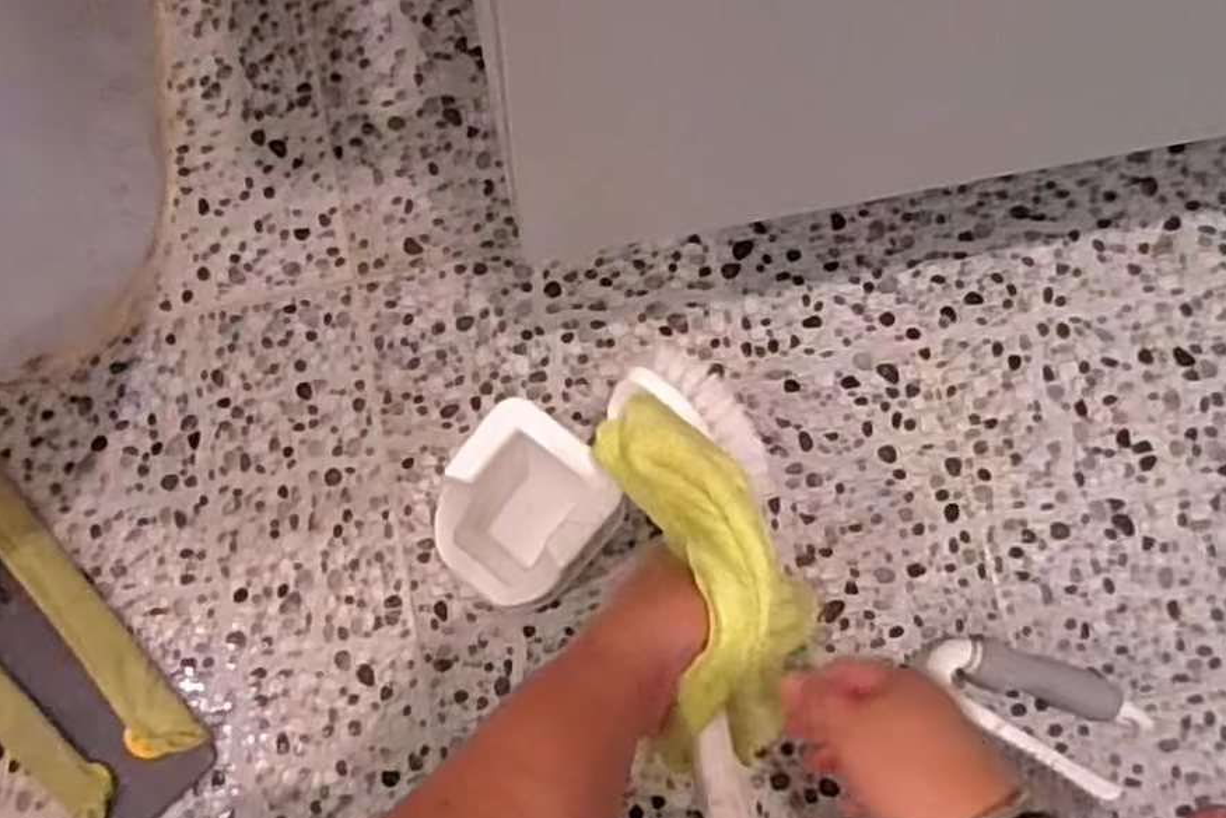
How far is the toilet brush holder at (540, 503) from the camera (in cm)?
64.1
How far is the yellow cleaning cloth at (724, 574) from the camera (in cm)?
47.5
